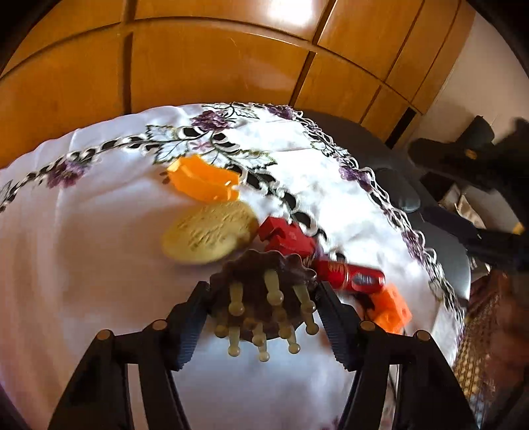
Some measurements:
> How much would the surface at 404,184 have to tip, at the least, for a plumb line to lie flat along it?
90 deg
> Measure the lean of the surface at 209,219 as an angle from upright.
89 deg
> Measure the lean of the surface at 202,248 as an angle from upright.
57 deg
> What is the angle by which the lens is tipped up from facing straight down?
42 deg
